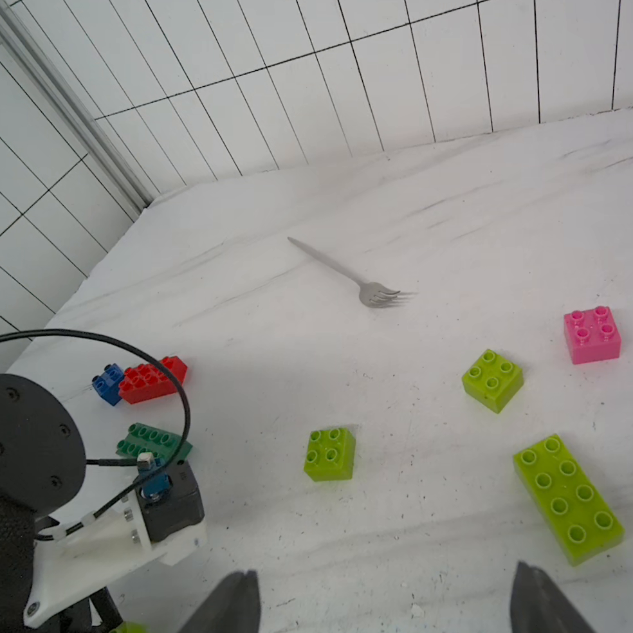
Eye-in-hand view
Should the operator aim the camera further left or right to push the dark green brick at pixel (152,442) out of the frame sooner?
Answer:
right
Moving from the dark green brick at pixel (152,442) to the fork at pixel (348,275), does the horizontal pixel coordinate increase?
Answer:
yes
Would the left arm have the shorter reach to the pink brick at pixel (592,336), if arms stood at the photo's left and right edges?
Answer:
no
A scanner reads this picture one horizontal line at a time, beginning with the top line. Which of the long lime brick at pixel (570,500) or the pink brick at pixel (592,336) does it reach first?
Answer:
the pink brick
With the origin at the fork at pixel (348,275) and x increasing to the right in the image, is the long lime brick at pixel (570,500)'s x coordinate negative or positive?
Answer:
positive
